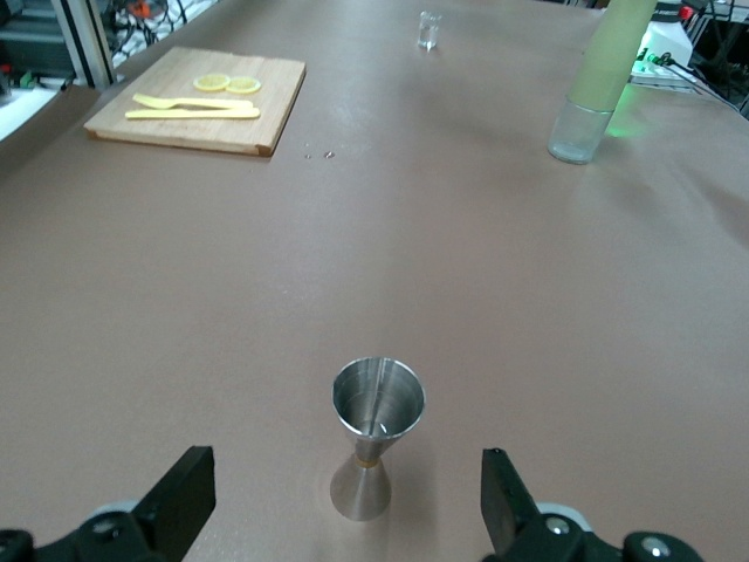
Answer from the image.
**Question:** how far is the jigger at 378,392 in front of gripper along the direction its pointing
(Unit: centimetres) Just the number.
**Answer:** 9

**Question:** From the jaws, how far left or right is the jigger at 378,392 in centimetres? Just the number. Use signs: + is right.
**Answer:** +1

